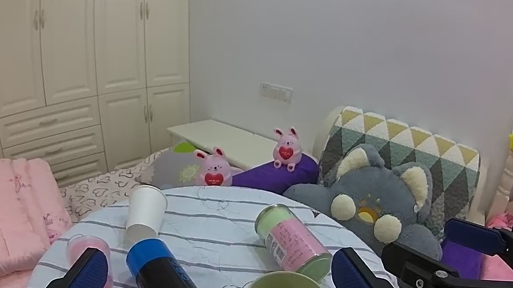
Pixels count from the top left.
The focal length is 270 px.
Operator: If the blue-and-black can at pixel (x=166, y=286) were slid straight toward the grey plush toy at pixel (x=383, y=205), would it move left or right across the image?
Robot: Right
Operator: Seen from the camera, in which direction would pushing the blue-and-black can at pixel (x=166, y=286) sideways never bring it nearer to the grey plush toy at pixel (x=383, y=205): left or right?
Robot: Left
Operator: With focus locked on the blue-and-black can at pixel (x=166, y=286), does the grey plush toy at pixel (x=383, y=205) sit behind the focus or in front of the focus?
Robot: Behind the focus
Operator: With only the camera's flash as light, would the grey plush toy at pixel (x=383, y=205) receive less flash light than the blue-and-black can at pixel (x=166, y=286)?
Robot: Yes
